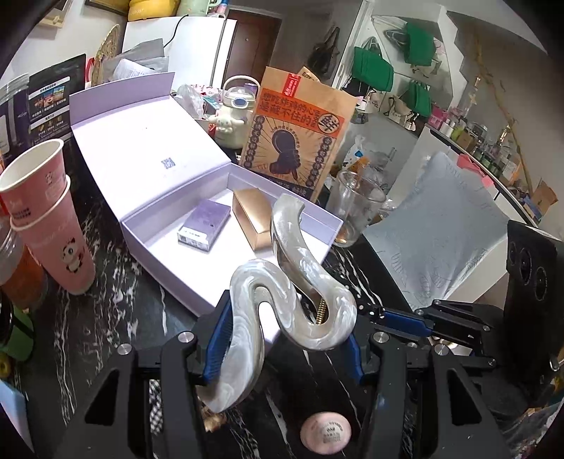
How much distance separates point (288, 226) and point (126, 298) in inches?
8.80

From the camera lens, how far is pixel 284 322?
0.093m

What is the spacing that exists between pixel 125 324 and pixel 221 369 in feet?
0.615

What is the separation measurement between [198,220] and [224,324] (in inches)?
9.43

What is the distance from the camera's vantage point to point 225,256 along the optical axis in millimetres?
288

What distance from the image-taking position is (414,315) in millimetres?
131

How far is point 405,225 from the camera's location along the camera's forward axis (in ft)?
2.461

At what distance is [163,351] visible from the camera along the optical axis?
0.211ft

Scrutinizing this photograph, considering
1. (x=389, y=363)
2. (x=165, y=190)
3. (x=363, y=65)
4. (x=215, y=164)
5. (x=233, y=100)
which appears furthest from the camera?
(x=363, y=65)

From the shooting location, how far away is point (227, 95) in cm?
42.9

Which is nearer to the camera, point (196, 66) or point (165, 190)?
point (165, 190)

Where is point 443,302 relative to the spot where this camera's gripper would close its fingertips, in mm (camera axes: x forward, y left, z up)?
(9, -137, -19)

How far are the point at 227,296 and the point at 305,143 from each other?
0.296 meters

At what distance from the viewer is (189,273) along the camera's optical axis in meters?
0.254

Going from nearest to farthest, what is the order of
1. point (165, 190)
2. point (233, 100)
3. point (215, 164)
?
1. point (165, 190)
2. point (215, 164)
3. point (233, 100)

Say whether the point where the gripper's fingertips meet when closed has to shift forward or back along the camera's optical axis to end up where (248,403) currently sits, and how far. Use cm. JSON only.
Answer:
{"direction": "forward", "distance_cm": 3.8}

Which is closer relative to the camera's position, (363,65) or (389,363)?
(389,363)

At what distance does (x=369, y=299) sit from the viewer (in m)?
0.299

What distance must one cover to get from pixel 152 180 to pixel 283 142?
21.2 centimetres

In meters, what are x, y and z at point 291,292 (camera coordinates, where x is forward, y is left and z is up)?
(0.099, -0.005, -0.025)

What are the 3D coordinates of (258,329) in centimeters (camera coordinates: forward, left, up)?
(8.9, 1.0, -4.0)

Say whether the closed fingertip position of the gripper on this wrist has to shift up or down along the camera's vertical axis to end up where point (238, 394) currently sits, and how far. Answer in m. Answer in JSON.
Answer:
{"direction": "down", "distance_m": 0.032}

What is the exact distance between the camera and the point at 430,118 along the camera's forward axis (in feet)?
3.909

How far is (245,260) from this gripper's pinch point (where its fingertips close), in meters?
0.170

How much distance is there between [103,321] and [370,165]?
2.260 m

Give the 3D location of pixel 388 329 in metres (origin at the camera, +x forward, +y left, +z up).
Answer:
(0.120, -0.070, -0.059)
